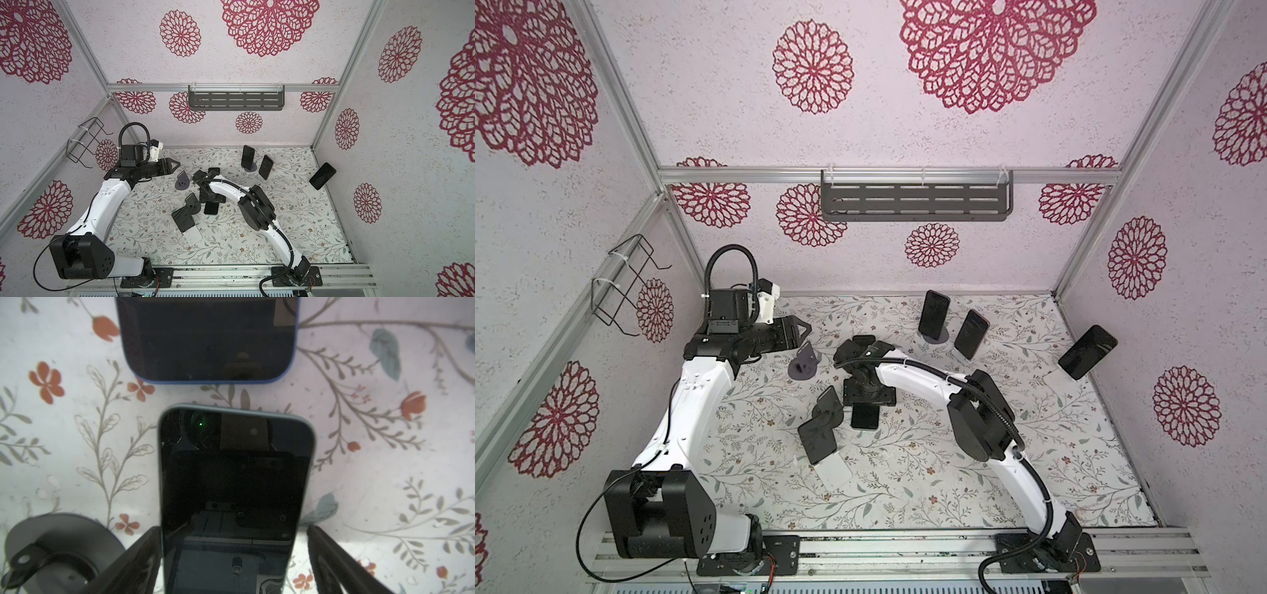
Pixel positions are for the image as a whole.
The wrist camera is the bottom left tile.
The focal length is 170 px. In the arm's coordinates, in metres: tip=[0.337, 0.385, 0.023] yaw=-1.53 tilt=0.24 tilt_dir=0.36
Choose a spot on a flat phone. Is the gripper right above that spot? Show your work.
Flat phone: at (234, 477)
Going straight down, the gripper lands at: (234, 535)
Gap right in the picture ≈ 0.000 m
Gap up in the picture ≈ 0.034 m
Picture right, in the arm's axes = (cos(yaw), sin(yaw)) = (cos(-1.53), sin(-1.53)) = (0.041, -0.999)
Picture up, in the arm's axes = (-sin(yaw), cos(yaw)) = (0.999, 0.041)
Move = gap right * picture right + gap up * picture up = 0.000 * (0.041, -0.999) + 0.034 * (0.999, 0.041) = (0.034, 0.001) m
New position = tip + move = (0.337, 0.385) + (0.034, 0.001) = (0.371, 0.386) m
Distance to move = sqrt(0.034^2 + 0.001^2) = 0.034 m
Lined up (within 0.02 m)? 0.034 >= 0.02, so no
